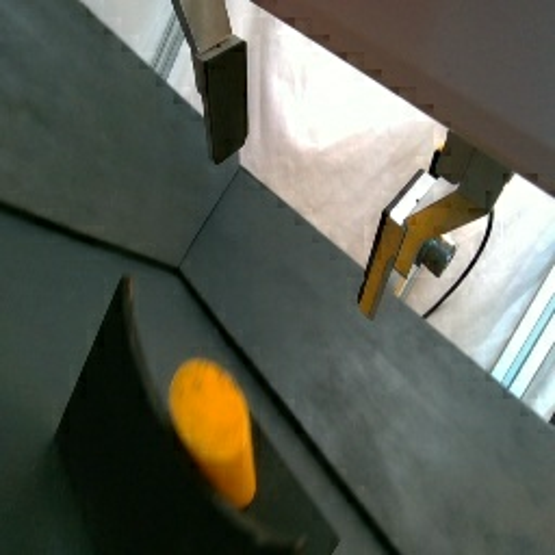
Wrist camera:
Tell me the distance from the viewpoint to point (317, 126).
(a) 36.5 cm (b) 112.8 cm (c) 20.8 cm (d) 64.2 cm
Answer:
d
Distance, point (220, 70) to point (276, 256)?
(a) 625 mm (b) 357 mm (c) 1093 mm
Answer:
b
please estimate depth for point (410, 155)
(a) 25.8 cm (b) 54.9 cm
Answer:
b
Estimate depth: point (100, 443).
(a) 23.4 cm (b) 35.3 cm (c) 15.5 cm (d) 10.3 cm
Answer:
c
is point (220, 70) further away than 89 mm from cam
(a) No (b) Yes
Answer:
b
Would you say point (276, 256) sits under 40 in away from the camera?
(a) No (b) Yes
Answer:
b
